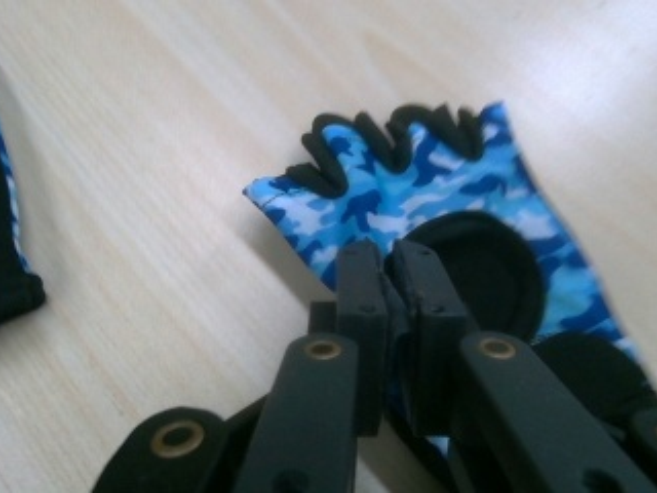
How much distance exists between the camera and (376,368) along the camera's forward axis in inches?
3.04

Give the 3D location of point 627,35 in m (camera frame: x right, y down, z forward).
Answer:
(0.130, -0.092, 0.190)

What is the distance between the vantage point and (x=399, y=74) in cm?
16.4

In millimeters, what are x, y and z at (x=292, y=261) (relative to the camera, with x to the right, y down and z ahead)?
(-10, 4, 129)

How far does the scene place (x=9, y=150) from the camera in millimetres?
135

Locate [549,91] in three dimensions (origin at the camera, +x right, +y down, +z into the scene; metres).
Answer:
(0.086, -0.060, 0.171)

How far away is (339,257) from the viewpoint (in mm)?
96

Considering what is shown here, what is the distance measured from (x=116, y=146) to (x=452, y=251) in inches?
4.18

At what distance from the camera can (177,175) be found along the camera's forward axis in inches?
5.42

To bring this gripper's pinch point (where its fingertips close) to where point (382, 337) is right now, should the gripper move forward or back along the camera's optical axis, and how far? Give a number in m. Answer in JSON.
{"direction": "back", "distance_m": 0.035}

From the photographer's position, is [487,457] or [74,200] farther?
[74,200]

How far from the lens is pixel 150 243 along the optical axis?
5.03 inches

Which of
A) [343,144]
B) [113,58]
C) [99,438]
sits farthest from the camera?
[113,58]

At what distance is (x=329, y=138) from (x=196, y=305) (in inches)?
2.34

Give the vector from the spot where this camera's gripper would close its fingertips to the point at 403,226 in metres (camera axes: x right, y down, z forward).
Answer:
(0.009, -0.014, 0.009)

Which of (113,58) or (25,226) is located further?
(113,58)

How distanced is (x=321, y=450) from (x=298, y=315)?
74 mm

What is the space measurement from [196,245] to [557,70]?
0.15 meters

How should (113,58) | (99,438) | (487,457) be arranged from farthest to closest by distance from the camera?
(113,58) → (99,438) → (487,457)

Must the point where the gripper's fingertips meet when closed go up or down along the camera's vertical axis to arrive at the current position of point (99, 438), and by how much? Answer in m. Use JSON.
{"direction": "down", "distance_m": 0.037}

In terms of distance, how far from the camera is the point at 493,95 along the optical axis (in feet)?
0.55

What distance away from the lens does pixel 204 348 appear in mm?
118

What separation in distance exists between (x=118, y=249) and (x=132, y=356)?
3.1 cm

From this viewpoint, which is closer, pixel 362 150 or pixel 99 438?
pixel 99 438

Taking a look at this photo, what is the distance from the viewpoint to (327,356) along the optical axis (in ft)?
0.23

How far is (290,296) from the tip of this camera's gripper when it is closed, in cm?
2.7

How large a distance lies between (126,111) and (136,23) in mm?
40
